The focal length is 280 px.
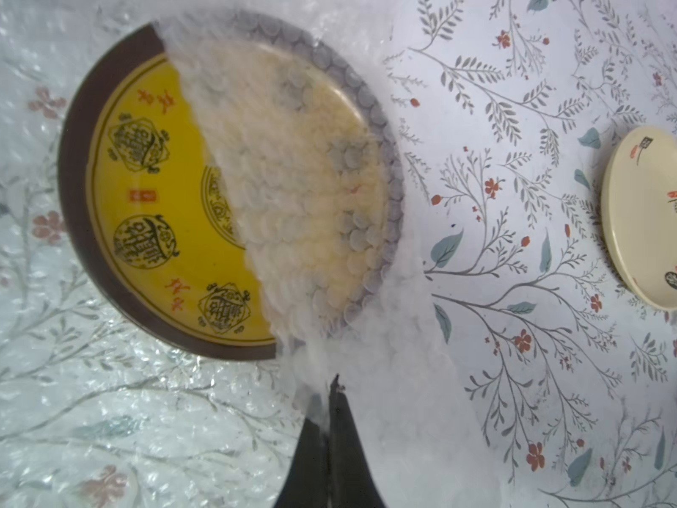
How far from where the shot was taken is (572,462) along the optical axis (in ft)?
0.739

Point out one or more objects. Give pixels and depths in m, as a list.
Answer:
- bright yellow dinner plate (154,198): 0.126 m

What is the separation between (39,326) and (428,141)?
0.732 feet

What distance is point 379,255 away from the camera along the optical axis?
0.518 feet

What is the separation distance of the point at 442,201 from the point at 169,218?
0.535ft

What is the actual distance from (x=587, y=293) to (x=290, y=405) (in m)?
0.257

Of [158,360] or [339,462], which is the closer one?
[339,462]

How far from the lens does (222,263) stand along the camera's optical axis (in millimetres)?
137

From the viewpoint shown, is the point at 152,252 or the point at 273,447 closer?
the point at 152,252

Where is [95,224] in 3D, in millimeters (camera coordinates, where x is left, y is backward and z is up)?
(98, -110, 11)

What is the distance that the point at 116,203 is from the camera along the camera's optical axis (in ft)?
0.384

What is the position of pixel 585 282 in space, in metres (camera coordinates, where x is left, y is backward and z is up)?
(-0.206, -0.245, -0.022)

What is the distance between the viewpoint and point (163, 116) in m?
0.127

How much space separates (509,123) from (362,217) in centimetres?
15.5

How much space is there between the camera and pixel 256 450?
142mm

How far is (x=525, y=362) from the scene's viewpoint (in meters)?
0.213

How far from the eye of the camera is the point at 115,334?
123mm

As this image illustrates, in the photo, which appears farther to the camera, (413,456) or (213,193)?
(413,456)
